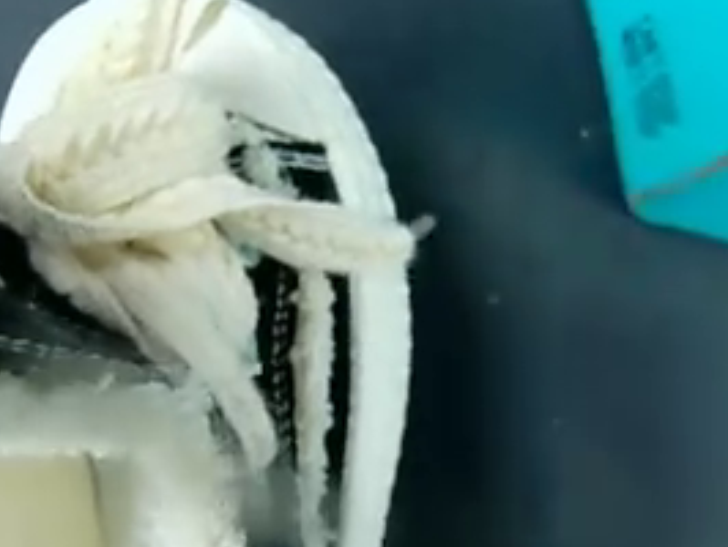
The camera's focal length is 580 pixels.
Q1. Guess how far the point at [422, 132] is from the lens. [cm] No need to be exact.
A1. ~20 cm

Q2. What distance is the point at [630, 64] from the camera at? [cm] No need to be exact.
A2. ~19 cm

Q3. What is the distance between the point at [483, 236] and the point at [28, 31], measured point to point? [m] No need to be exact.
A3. ~0.18 m

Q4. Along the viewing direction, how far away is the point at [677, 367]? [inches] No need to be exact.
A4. ~8 in

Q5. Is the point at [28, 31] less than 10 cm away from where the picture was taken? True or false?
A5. False

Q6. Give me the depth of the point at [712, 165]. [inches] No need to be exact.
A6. ~6 in

